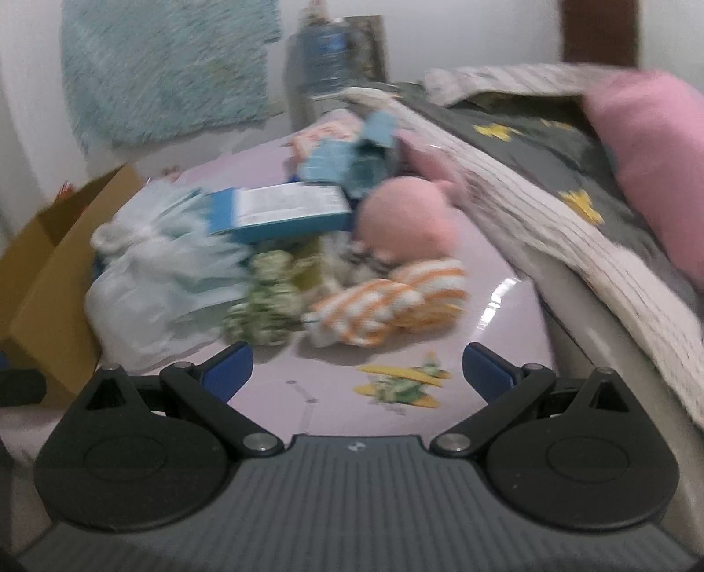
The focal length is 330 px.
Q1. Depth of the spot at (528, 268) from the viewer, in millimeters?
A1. 294

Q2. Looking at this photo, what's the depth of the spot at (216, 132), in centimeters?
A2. 170.9

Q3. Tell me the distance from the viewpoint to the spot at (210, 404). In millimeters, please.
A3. 68

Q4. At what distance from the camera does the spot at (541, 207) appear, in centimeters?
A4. 30.9

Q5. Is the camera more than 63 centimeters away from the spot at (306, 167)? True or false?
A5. False.

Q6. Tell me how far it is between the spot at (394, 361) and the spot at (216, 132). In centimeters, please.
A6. 192.3

